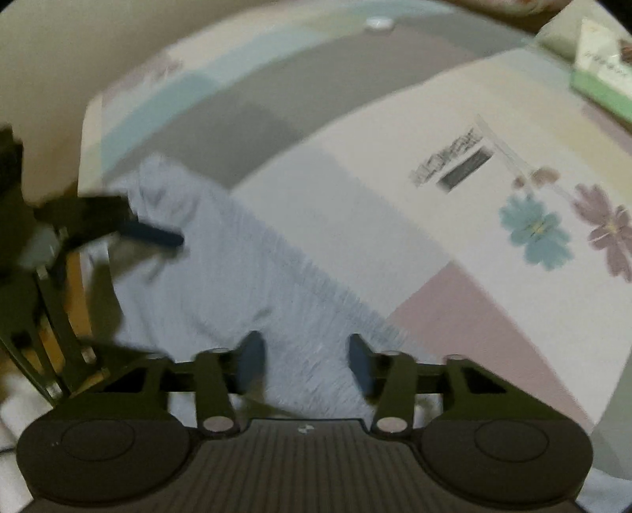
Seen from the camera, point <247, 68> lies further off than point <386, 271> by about 201 mm.
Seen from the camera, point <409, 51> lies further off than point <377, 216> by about 120 mm.
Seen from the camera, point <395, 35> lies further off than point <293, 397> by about 209 mm.
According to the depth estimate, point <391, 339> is 163 mm from the camera.
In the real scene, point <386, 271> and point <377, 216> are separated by 46 mm, point to point.
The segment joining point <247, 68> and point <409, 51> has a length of 261 mm.
